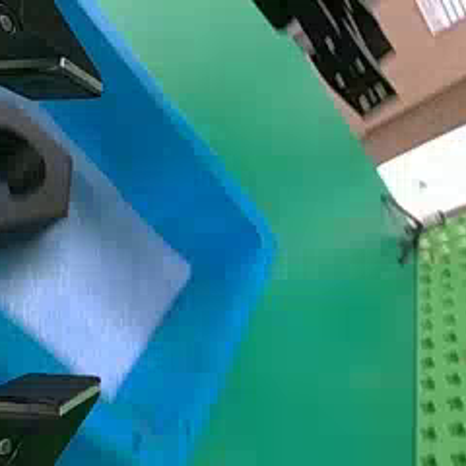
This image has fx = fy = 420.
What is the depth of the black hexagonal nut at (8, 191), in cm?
28.7
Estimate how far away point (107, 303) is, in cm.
33.6
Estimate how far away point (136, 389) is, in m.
0.303
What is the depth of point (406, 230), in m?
1.103
